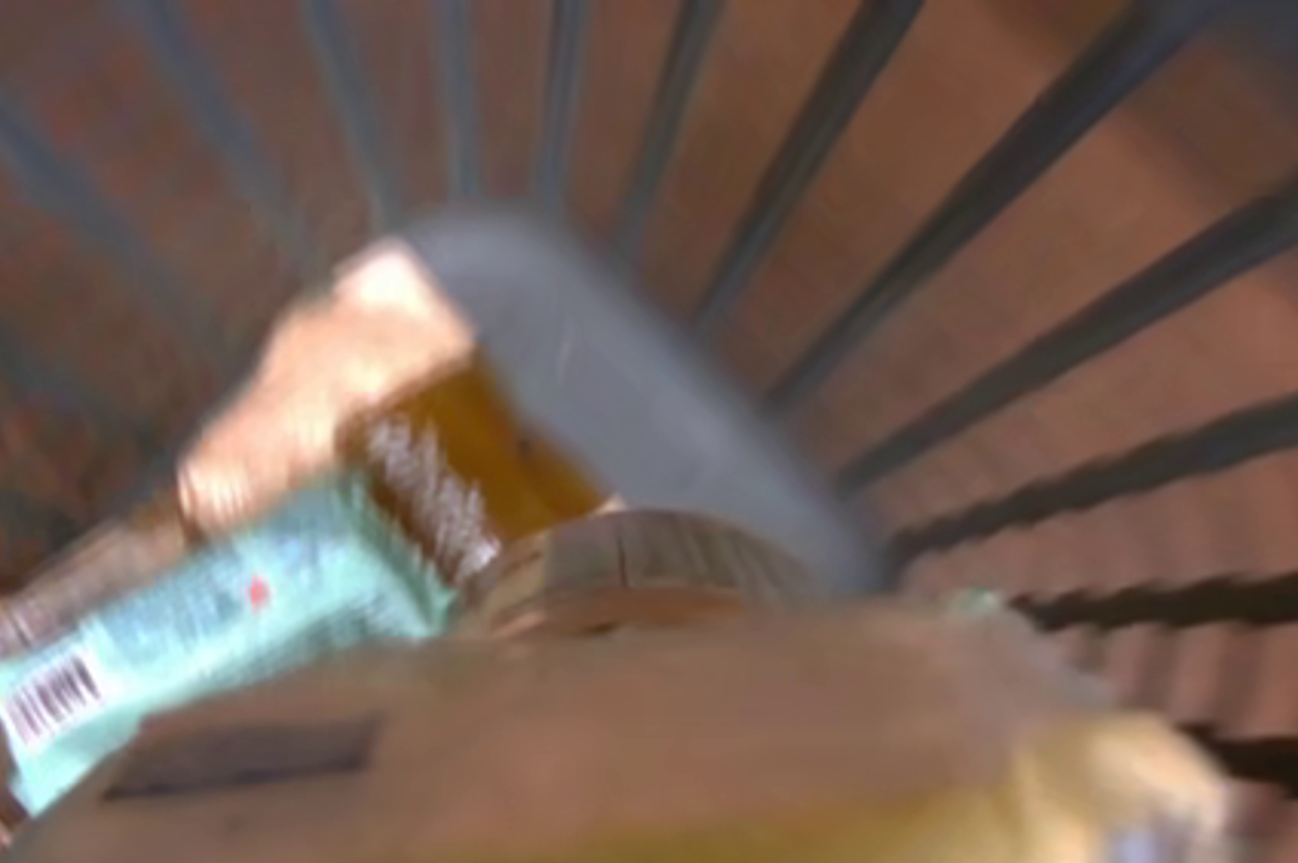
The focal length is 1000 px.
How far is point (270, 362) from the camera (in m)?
0.309
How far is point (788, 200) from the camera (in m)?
0.236
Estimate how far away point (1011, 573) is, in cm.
27.6
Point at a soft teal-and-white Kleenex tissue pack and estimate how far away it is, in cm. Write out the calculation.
Position in the image: (313, 586)
Edges: (3, 727), (404, 545)
Apparent size = √((404 − 3)² + (727 − 545)²) = 440 px
True size ≈ 11.7 cm
Depth = focal length × true size / apparent size = 1000 × 11.7 / 440 = 26.6 cm
